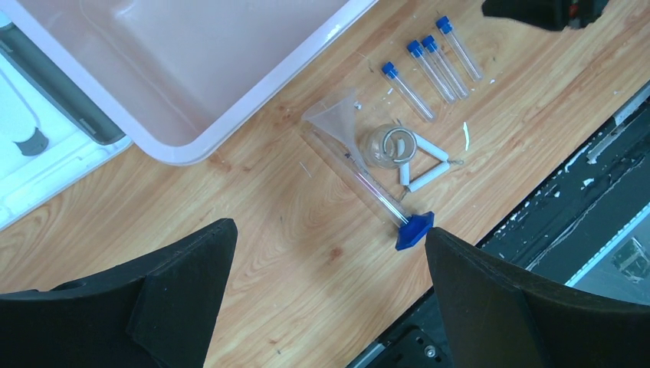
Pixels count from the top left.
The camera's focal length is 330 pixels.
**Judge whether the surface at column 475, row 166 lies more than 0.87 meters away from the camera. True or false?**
false

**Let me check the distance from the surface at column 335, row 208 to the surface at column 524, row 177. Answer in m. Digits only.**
0.239

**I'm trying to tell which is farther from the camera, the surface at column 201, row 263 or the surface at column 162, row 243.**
surface at column 162, row 243

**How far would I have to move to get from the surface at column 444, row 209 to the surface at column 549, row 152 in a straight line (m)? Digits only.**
0.151

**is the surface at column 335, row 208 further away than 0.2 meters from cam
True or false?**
true

